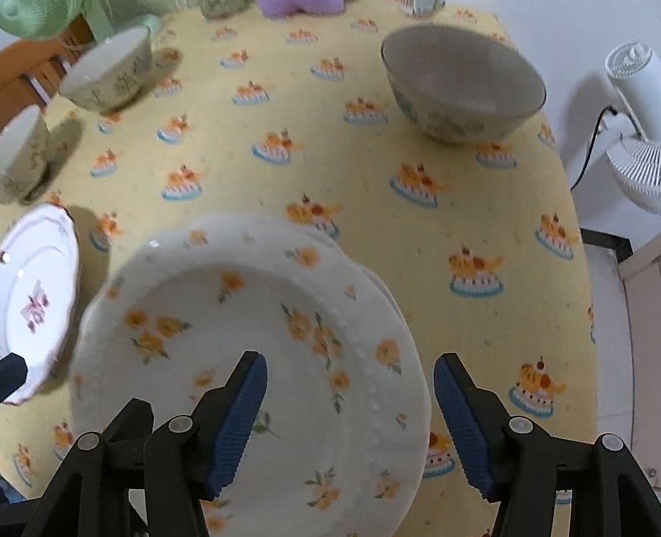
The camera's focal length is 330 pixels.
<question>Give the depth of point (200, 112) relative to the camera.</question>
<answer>11.2 in</answer>
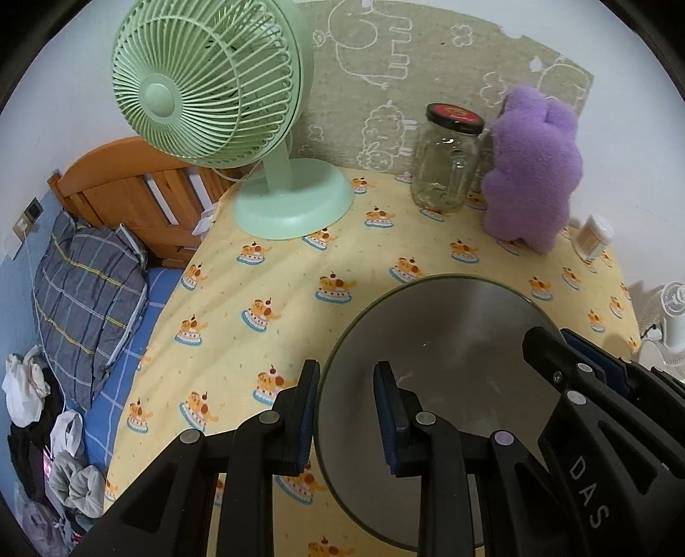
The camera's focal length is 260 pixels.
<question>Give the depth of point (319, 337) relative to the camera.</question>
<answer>9.7 in</answer>
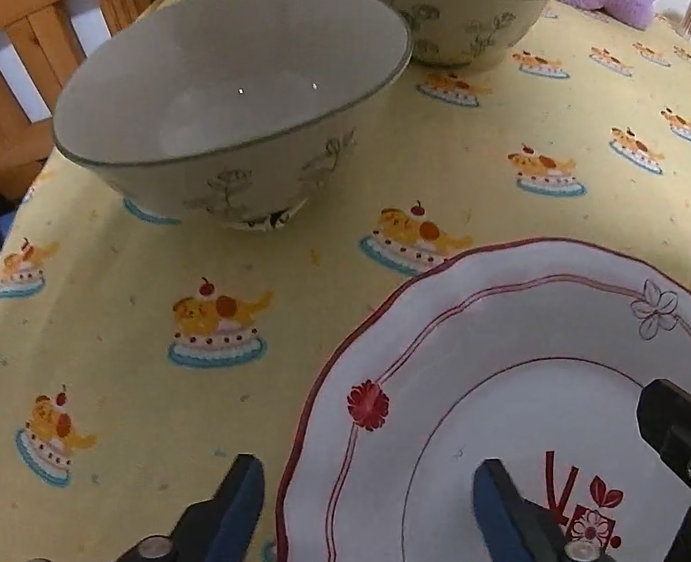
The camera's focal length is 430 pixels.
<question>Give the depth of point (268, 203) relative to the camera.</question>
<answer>5.3 in</answer>
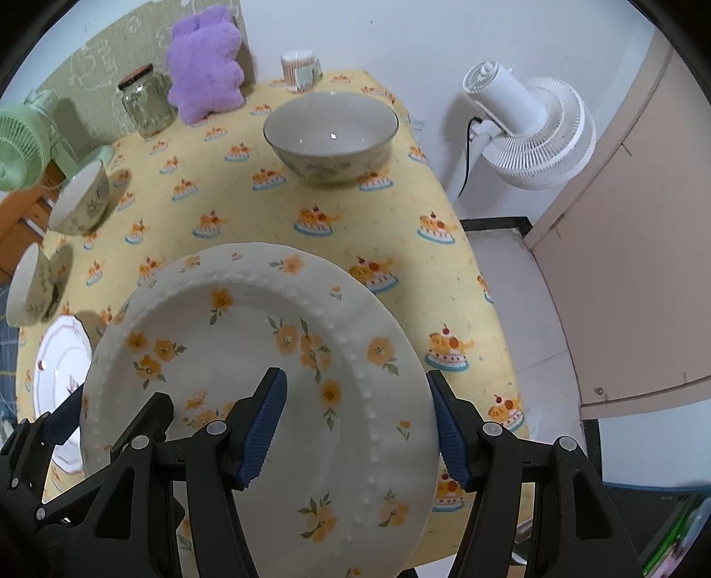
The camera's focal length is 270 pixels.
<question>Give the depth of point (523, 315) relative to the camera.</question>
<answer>38.9 in</answer>
